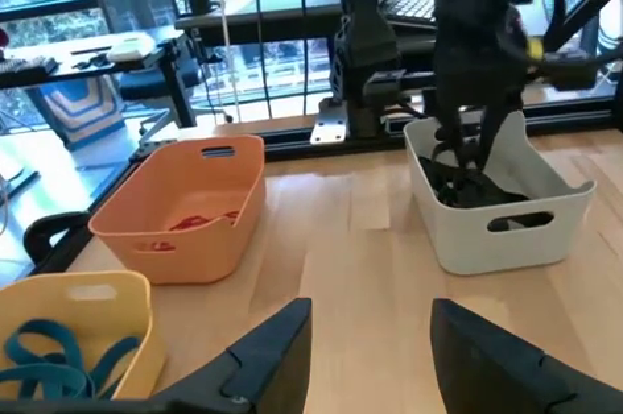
Camera distance of the yellow basket at pixel (97, 302)?
368 millimeters

What's the distance from my viewpoint to the orange basket at pixel (196, 244)?
405 millimeters

